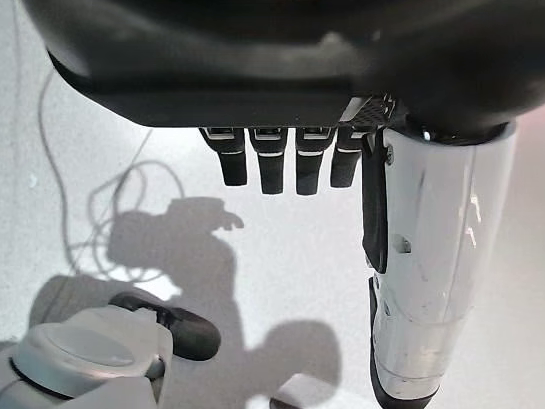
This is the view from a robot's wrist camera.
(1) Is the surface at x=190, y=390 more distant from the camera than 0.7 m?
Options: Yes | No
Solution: No
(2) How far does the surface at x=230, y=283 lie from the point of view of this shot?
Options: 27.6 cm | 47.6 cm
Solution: 47.6 cm
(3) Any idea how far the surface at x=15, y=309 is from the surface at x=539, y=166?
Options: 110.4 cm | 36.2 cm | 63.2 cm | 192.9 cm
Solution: 110.4 cm
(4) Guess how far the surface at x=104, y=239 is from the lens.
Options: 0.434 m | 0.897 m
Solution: 0.434 m
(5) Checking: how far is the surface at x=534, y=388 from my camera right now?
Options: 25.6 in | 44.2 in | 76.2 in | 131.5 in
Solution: 25.6 in
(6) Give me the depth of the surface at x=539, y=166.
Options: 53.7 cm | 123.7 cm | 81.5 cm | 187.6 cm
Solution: 81.5 cm
